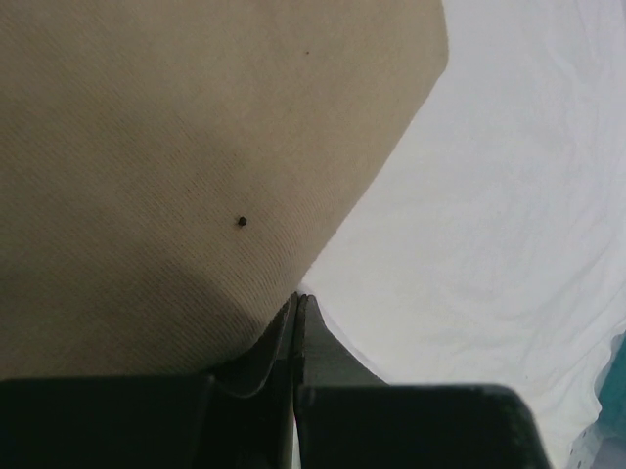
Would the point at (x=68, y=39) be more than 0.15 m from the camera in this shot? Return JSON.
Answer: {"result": false}
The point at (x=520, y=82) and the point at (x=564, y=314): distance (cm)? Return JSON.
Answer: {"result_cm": 30.3}
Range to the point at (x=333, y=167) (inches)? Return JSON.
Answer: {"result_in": 3.6}
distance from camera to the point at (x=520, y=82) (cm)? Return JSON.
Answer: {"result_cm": 30.0}
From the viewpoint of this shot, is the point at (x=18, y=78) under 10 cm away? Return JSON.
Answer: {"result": true}
